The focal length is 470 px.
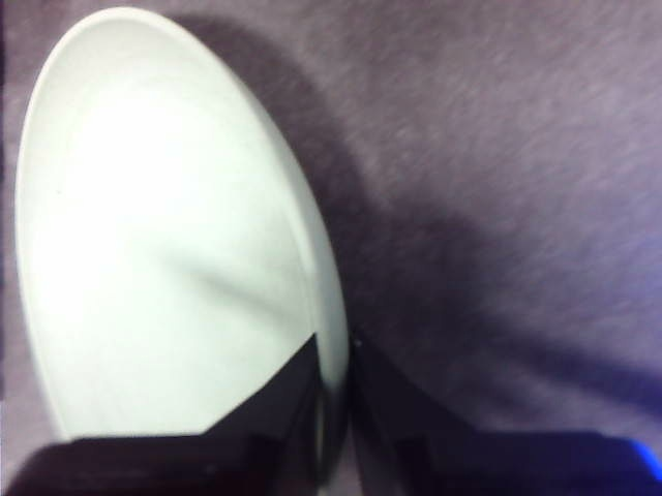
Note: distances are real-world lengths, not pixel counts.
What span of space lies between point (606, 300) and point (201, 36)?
6.33 inches

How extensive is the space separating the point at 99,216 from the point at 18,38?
139 mm

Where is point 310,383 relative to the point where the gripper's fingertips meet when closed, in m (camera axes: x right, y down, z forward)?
(-0.007, -0.002, -0.027)

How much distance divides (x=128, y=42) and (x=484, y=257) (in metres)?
0.13

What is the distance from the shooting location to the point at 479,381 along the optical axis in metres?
0.13

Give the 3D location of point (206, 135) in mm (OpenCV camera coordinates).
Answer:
(-44, -38, 157)

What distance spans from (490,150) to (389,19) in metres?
0.05

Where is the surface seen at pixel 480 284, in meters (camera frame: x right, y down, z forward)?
(0.039, 0.010, 0.129)

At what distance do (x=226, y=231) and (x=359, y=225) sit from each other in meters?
0.05

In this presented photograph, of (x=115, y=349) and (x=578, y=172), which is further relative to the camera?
(x=115, y=349)

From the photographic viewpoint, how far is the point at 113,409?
0.21 m

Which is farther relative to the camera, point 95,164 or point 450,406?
point 95,164

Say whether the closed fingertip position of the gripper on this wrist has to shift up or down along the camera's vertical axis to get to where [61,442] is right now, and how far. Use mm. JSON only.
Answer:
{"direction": "down", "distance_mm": 83}

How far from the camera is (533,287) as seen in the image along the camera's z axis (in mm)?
122

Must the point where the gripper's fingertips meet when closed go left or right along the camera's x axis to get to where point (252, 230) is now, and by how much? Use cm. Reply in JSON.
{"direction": "left", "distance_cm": 2.9}

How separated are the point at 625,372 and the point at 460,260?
47 millimetres

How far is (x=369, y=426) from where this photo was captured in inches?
3.46

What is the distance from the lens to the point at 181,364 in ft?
0.61

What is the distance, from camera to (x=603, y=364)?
4.53 inches

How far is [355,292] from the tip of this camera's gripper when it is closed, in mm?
33

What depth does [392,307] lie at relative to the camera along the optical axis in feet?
0.47

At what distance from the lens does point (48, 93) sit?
18.7 centimetres

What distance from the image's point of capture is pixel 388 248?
0.14 metres

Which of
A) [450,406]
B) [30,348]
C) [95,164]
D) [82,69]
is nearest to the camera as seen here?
[450,406]

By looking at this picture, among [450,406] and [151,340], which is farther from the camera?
[151,340]

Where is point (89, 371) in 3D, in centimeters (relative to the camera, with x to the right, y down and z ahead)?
(-11.4, 5.6, 21.6)

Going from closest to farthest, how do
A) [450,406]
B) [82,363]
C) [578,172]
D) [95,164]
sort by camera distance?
[578,172] → [450,406] → [95,164] → [82,363]
